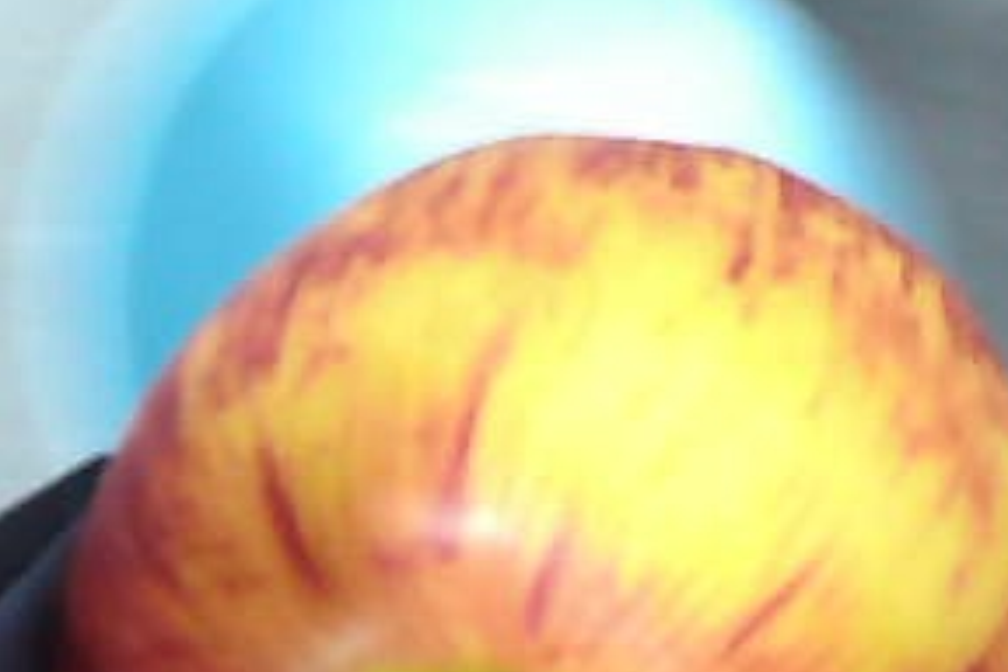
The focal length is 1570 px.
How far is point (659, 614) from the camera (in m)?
0.089
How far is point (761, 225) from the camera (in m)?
0.100
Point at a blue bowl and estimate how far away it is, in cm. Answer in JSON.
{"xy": [449, 110], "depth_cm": 26.8}
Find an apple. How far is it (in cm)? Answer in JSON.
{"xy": [575, 582], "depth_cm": 8.9}
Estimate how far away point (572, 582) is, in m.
0.089
